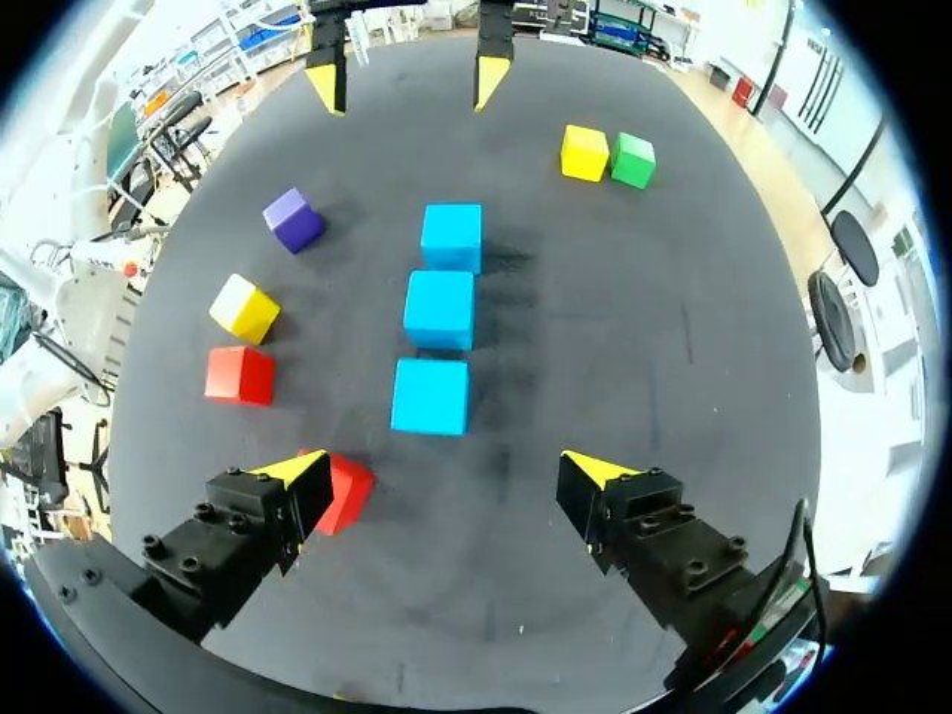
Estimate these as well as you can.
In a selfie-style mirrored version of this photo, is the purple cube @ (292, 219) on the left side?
no
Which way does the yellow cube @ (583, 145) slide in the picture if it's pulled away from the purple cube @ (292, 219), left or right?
right
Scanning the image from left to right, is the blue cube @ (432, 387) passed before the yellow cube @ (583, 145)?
yes
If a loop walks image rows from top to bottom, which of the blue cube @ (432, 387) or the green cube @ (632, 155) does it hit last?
the blue cube
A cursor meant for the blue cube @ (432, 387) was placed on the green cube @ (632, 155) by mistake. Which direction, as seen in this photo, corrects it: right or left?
left
